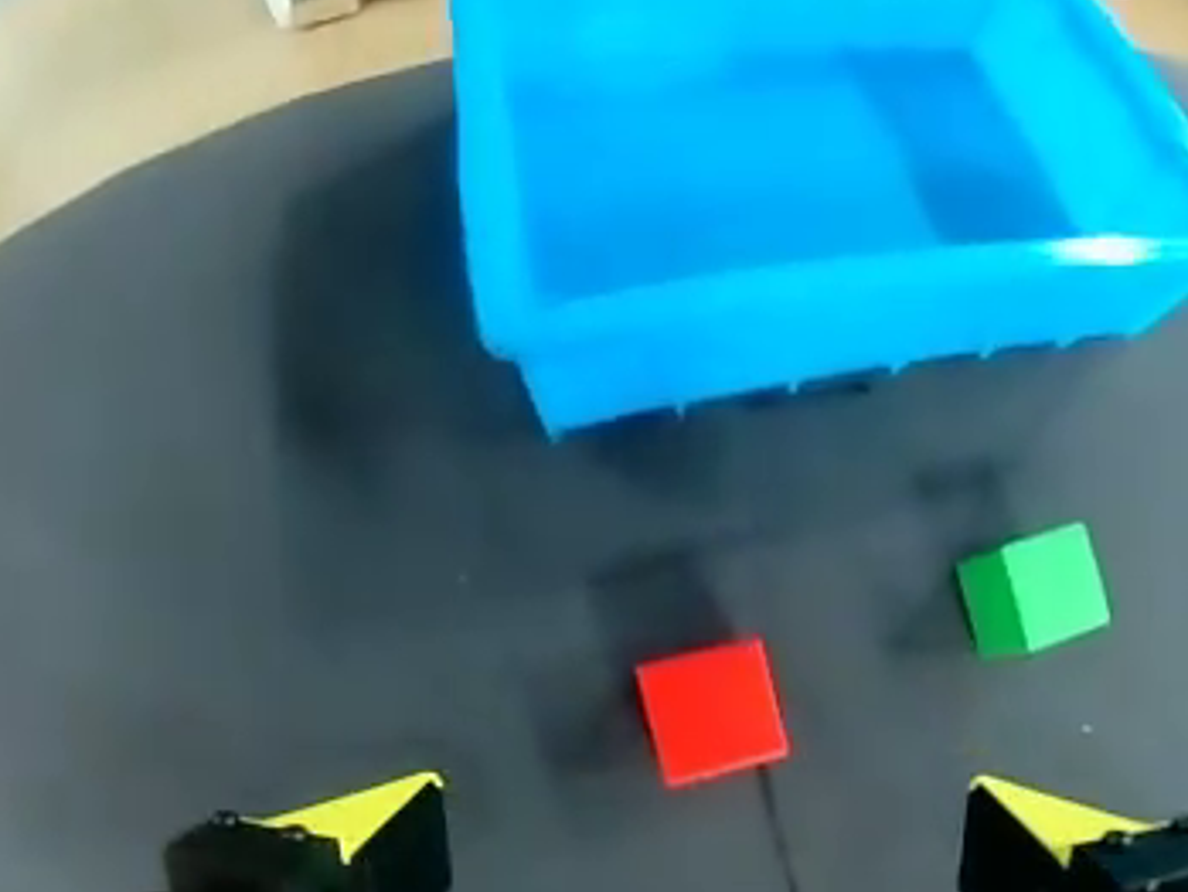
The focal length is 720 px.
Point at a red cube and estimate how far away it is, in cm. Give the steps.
Pixel: (706, 709)
Opposite edges: (647, 730), (776, 697)
Span in pixels = √((776 − 647)² + (730 − 697)²) = 133 px
Physical span ≈ 3.1 cm
Depth = focal length × physical span ÷ span in pixels = 720 × 3.1 ÷ 133 = 16.8 cm
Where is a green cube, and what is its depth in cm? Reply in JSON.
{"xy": [1036, 587], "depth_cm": 17.4}
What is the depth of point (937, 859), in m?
0.182
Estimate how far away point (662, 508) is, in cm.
20.1
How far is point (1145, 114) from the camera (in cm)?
18.0
